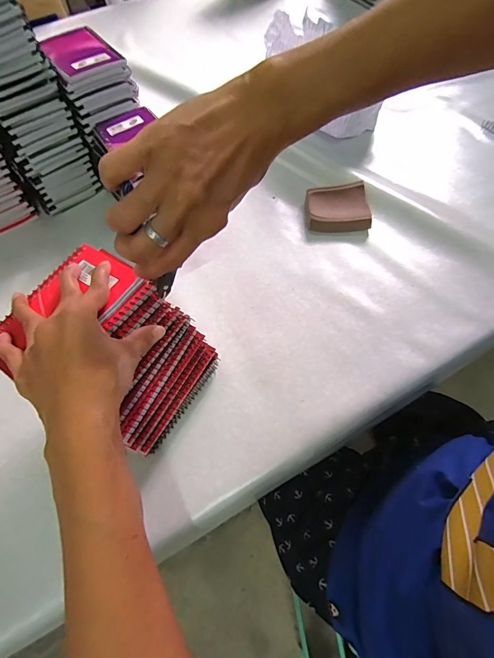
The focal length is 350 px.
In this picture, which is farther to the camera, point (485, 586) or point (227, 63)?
point (227, 63)

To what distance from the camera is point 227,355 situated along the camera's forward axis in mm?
433

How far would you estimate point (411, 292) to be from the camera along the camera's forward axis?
461 mm

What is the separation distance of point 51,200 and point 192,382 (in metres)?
0.419

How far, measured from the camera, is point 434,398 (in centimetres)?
58.5

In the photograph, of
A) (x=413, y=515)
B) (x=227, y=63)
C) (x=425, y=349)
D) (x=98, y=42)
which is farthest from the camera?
(x=227, y=63)

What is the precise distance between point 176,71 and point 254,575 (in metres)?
1.392

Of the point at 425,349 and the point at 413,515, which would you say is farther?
the point at 425,349

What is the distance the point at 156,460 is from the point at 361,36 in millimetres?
393

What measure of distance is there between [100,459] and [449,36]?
0.320 m

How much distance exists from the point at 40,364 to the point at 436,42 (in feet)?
1.056

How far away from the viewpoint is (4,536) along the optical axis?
35.3cm

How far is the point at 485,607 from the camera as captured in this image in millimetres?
199

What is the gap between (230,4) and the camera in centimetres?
98.3

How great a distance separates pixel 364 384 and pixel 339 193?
0.994ft

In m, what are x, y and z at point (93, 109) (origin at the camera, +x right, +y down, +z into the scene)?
(-0.223, -0.319, 0.509)

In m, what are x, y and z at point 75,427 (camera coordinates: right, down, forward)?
(-0.102, 0.059, 0.208)

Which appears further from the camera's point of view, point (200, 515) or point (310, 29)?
point (310, 29)

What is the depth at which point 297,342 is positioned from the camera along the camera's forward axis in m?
0.437

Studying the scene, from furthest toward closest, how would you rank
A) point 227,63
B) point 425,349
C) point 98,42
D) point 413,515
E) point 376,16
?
point 227,63, point 98,42, point 425,349, point 413,515, point 376,16

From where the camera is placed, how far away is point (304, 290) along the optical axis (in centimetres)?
47.8

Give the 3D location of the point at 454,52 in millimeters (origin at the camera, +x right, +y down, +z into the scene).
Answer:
(128, -170, 215)

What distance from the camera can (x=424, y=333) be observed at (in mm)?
431
